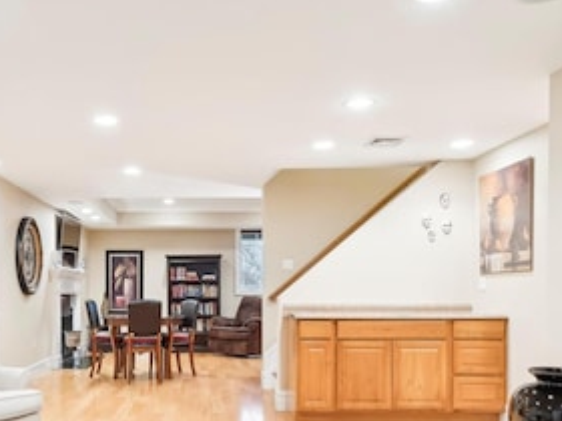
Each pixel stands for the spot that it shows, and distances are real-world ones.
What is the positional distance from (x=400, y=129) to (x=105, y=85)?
221cm

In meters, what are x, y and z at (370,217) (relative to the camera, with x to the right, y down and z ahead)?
(0.79, 0.10, 5.60)

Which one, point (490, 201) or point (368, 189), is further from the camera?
point (368, 189)

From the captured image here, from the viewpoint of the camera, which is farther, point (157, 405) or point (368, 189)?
point (368, 189)

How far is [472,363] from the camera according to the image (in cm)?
472

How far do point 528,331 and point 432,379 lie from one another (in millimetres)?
775

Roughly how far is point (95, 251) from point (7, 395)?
25.6 ft

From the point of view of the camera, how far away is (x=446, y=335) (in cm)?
473

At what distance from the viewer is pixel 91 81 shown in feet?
10.4

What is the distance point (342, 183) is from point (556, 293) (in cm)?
306

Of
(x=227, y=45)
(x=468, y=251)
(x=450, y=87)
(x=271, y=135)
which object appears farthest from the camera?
(x=468, y=251)

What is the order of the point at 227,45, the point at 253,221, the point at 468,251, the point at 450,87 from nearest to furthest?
the point at 227,45
the point at 450,87
the point at 468,251
the point at 253,221

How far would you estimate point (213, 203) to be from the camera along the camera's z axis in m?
9.01

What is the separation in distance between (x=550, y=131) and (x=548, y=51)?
488mm

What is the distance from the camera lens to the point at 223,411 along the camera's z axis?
4818 millimetres

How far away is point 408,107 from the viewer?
396 cm

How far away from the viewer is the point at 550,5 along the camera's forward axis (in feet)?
8.80

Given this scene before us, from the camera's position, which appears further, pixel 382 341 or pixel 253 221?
pixel 253 221

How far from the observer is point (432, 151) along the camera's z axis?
5.16 m

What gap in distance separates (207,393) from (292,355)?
1.16 meters

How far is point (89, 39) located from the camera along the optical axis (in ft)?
8.68

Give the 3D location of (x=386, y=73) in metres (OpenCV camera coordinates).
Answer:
(0.53, -0.72, 3.33)

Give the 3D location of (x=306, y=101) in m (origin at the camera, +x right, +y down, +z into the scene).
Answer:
(0.12, -0.66, 3.72)
